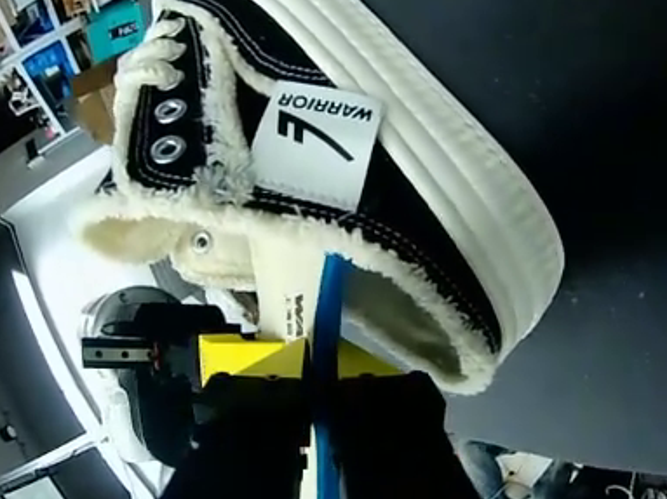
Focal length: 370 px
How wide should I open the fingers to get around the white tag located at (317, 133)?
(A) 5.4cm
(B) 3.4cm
B
